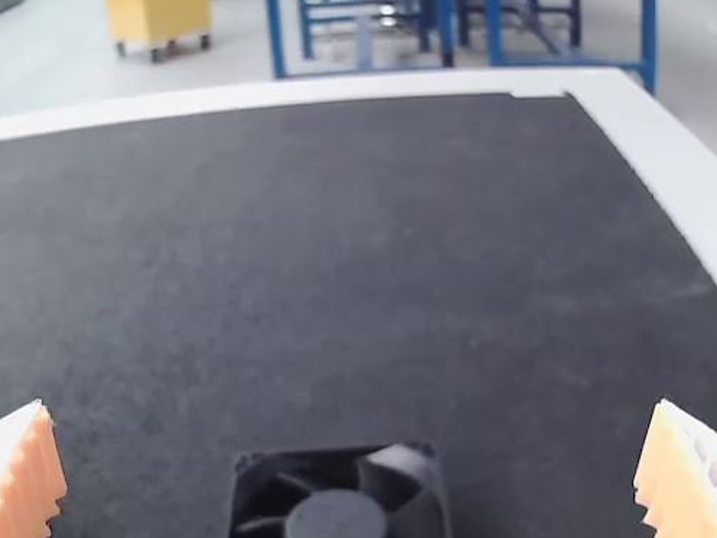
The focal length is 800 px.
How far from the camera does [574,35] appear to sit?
3.70 meters

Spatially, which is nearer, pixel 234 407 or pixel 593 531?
pixel 593 531

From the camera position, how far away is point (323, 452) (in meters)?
0.35

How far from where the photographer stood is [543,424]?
1.322 feet

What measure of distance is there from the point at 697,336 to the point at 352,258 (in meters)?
0.26

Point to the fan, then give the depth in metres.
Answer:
[339, 532], 0.308 metres

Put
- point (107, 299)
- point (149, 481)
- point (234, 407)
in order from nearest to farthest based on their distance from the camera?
point (149, 481) → point (234, 407) → point (107, 299)

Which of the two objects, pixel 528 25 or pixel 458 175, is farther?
pixel 528 25

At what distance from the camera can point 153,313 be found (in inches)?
21.11

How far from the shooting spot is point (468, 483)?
369mm

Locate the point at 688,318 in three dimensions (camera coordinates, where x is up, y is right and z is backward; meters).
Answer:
(-0.030, 0.217, -0.480)

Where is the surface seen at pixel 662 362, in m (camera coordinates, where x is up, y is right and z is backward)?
(-0.054, 0.181, -0.440)

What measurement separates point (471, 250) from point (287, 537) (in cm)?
32.2

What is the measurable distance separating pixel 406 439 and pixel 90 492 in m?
0.17

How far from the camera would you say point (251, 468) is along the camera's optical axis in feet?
1.13

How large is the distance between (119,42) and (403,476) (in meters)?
4.44

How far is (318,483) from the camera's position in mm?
344

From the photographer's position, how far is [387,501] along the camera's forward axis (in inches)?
13.20
